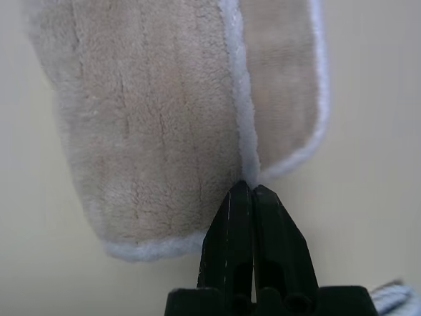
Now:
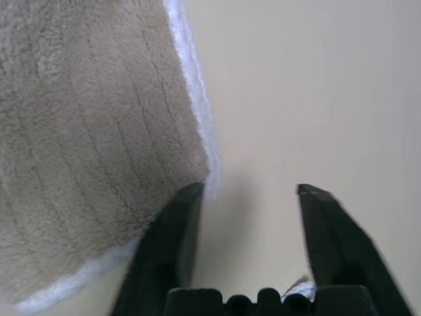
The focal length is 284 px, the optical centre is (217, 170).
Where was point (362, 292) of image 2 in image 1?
on the gripper
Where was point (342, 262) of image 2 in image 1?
on the gripper
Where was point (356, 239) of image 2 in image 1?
on the gripper
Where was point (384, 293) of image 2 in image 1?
on the gripper
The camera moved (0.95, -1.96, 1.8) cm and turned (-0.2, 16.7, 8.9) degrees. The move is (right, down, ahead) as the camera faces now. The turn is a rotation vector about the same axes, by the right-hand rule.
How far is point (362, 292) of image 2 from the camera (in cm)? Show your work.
In image 1: it moves with the camera, so can't triangulate
Estimated depth ≈ 6.5 cm
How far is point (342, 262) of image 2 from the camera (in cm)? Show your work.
In image 1: it moves with the camera, so can't triangulate
Estimated depth ≈ 8.3 cm
